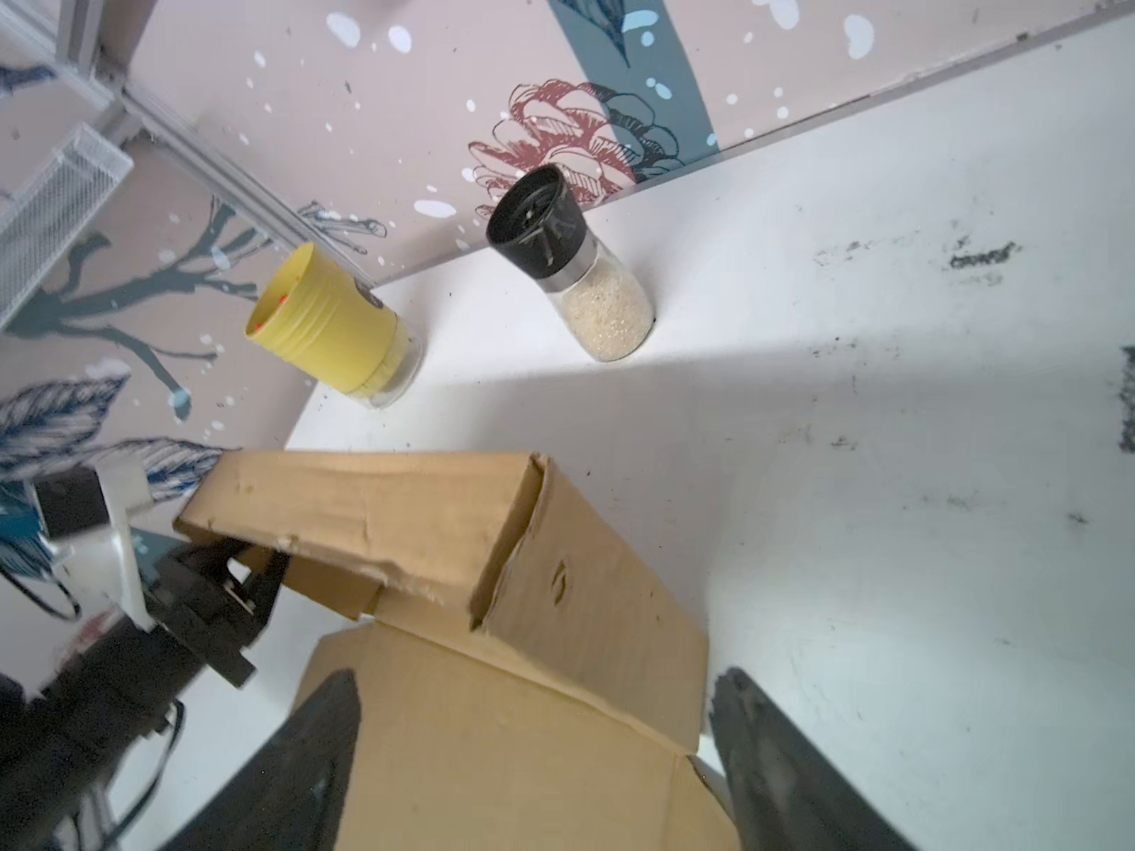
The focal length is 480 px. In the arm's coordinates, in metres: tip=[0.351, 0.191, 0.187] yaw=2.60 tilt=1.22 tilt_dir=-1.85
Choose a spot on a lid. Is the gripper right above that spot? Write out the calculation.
Lid: at (537, 228)
Spot straight below the gripper: (764, 763)
Gap right in the picture ~ -0.026 m
Gap up in the picture ~ 0.237 m
Picture right, in the arm's axes = (cos(yaw), sin(yaw)) = (cos(2.60), sin(2.60)) = (-0.857, 0.516)
Picture up, in the arm's axes = (-sin(yaw), cos(yaw)) = (-0.516, -0.857)
Move = gap right * picture right + gap up * picture up = -0.026 * (-0.857, 0.516) + 0.237 * (-0.516, -0.857) = (-0.100, -0.217) m
New position = tip + move = (0.351, 0.191) + (-0.100, -0.217) = (0.251, -0.026) m
Distance to move = sqrt((-0.100)**2 + (-0.217)**2) = 0.239 m
Lined up (within 0.02 m)? 0.239 >= 0.02, so no
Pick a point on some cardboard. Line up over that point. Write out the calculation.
Cardboard: at (476, 536)
Spot straight below the gripper: (764, 763)
Gap right in the picture ~ -0.027 m
Gap up in the picture ~ 0.042 m
Picture right, in the arm's axes = (cos(yaw), sin(yaw)) = (cos(2.60), sin(2.60)) = (-0.857, 0.516)
Picture up, in the arm's axes = (-sin(yaw), cos(yaw)) = (-0.516, -0.857)
Move = gap right * picture right + gap up * picture up = -0.027 * (-0.857, 0.516) + 0.042 * (-0.516, -0.857) = (0.001, -0.050) m
New position = tip + move = (0.351, 0.191) + (0.001, -0.050) = (0.352, 0.141) m
Distance to move = sqrt(0.001**2 + (-0.050)**2) = 0.050 m
Lined up already (within 0.02 m)? 0.050 >= 0.02, so no
